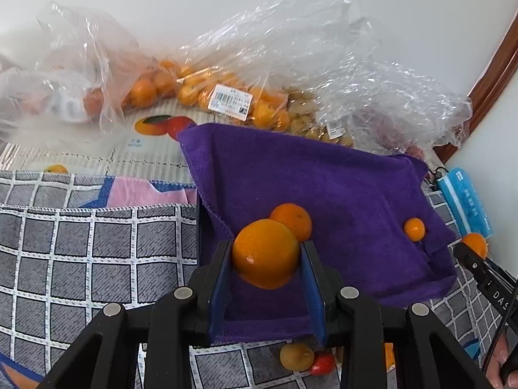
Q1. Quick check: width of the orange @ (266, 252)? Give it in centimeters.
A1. 3.3 centimeters

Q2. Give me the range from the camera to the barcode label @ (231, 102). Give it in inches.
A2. 12.0 inches

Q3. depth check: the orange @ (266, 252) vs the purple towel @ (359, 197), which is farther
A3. the purple towel

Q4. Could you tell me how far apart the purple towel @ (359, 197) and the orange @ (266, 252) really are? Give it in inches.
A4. 9.4 inches

